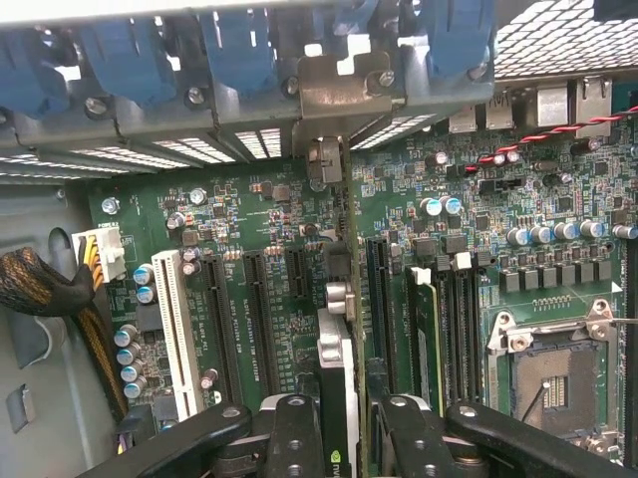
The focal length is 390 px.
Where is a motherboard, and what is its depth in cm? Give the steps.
Pixel: (530, 273)
Edge pixels: (126, 264), (627, 291)
Size in pixels = √((627 - 126)² + (291 - 264)²) = 502 px
Actual size ≈ 26.7 cm
Distance from the camera = focal length · actual size / size in pixels = 390 · 26.7 / 502 = 20.7 cm
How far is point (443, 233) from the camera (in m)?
0.203
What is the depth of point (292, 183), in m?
0.194
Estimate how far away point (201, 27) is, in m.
0.068
